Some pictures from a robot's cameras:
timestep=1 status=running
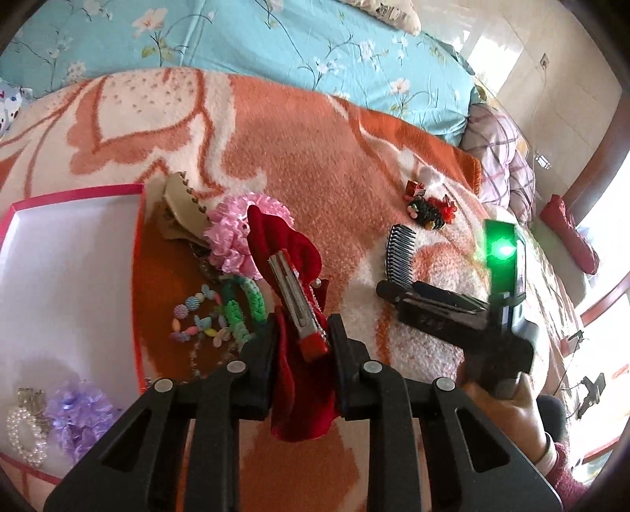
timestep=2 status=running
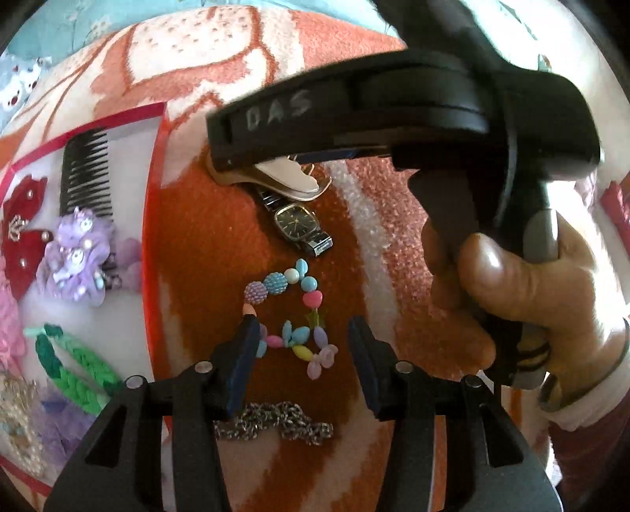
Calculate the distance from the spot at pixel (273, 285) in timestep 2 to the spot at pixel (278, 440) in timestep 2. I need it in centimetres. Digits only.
9.0
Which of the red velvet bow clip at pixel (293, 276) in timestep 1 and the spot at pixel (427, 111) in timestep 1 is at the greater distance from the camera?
spot at pixel (427, 111) in timestep 1
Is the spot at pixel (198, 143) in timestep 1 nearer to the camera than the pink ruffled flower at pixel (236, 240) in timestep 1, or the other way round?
pink ruffled flower at pixel (236, 240) in timestep 1
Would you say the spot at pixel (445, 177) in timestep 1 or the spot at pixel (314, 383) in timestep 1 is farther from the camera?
spot at pixel (445, 177) in timestep 1
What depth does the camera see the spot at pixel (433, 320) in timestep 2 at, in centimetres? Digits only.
13.0
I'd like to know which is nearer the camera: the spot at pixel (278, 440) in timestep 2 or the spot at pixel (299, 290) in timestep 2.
spot at pixel (278, 440) in timestep 2
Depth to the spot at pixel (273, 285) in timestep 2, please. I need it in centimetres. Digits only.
13.8
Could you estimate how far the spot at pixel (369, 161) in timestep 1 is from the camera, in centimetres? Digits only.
38.9
